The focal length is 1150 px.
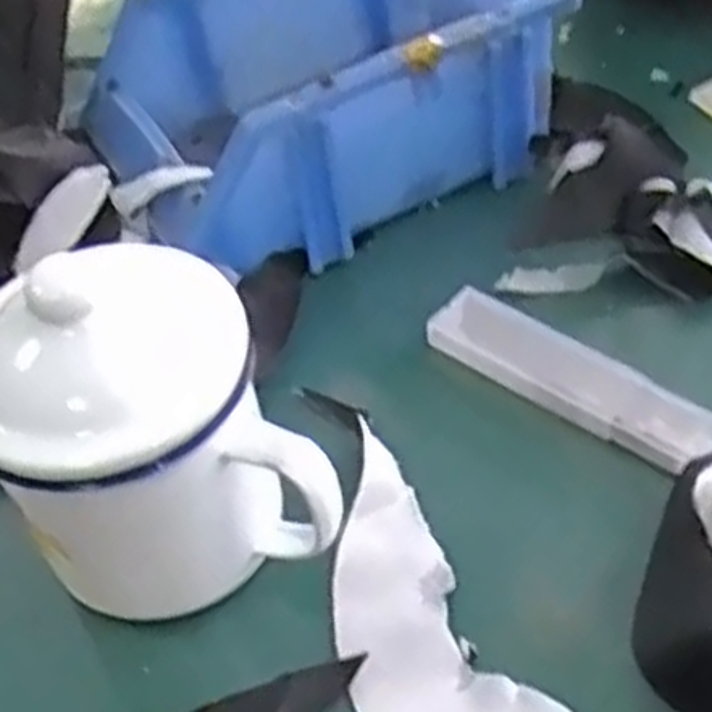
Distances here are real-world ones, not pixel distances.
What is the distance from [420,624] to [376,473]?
57 millimetres

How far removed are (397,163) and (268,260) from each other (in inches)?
2.51

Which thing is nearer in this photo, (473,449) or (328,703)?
(328,703)

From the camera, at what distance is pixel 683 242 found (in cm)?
43.3

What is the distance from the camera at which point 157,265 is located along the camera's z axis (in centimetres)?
32.6

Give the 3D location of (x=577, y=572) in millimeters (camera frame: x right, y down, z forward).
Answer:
(70, 68, 356)

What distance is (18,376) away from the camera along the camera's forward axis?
0.319 meters

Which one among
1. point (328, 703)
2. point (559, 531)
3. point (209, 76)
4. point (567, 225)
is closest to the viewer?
point (328, 703)

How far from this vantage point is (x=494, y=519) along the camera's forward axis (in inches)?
14.90

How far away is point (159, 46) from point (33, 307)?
0.233 metres

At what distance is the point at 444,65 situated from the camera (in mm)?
439

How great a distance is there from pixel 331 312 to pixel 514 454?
0.099m

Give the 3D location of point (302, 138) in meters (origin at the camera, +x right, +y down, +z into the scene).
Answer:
(-0.019, -0.078, 0.422)

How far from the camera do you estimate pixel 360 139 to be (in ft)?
1.448

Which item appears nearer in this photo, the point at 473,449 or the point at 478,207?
the point at 473,449

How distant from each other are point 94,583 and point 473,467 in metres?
0.133

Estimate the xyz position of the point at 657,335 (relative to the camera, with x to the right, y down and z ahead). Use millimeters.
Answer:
(115, -8, 438)

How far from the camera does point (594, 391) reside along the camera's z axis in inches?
15.42

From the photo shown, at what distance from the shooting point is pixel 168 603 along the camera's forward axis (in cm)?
35.8

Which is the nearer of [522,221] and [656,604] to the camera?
[656,604]

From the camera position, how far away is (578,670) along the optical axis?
1.077 ft

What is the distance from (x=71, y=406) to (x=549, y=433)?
0.568ft

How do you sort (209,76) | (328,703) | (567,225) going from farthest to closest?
(209,76) → (567,225) → (328,703)
